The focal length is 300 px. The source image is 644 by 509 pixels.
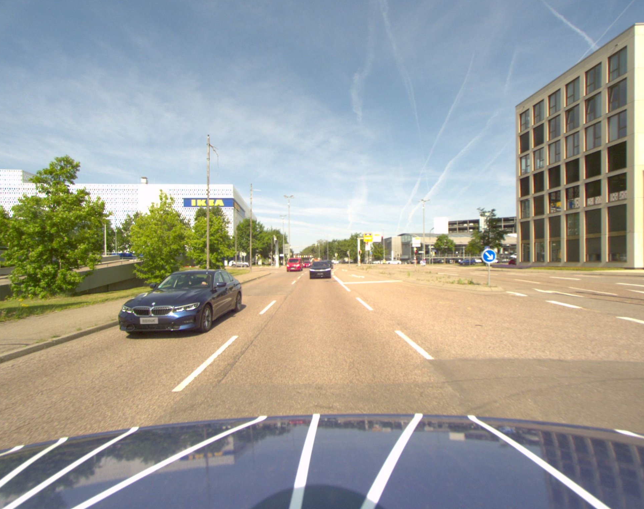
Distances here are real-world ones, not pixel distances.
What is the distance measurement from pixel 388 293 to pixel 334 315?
273 inches

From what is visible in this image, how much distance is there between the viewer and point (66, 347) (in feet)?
20.8

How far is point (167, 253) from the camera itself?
2396 cm

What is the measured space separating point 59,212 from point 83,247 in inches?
77.3

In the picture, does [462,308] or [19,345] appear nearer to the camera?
[19,345]

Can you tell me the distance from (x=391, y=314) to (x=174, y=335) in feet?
20.7

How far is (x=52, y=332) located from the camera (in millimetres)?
7103

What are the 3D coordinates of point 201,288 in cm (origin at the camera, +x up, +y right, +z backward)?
(-102, -355, -891)

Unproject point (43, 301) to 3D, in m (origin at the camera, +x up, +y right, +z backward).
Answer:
(-2.17, -12.76, -13.61)

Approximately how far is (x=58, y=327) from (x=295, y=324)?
617cm

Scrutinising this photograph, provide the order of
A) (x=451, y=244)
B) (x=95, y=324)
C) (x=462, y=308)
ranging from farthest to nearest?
1. (x=451, y=244)
2. (x=462, y=308)
3. (x=95, y=324)

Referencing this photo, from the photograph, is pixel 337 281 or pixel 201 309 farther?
pixel 337 281

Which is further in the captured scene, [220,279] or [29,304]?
[29,304]

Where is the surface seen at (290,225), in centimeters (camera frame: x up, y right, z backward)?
(573, -618, -6042)

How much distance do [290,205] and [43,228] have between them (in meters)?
48.5

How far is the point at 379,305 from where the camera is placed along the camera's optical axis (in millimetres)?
11658

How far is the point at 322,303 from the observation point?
547 inches

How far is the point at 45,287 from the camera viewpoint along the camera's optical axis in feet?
44.6

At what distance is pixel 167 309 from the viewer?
6.36 metres

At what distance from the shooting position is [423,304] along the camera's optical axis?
1143cm

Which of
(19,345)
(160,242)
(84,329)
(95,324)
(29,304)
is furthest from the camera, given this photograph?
(160,242)

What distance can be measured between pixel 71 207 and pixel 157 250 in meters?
10.7

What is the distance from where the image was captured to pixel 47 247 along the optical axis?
13600 millimetres
